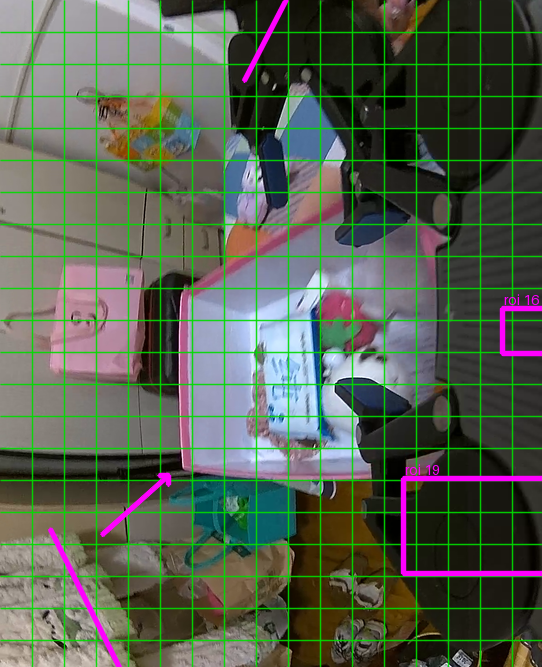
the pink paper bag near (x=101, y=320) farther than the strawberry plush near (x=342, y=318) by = 56.5 cm
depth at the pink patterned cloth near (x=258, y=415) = 36.7 cm
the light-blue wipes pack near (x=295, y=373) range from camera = 32.6 cm
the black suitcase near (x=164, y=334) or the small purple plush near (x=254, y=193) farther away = the black suitcase
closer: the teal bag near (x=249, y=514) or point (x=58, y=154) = the teal bag near (x=249, y=514)
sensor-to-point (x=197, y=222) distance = 143.1 cm
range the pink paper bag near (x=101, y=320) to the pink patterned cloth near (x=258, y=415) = 70.4 cm
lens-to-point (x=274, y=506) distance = 88.6 cm
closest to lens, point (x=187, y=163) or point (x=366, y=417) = point (x=366, y=417)
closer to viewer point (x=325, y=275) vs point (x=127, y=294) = point (x=325, y=275)
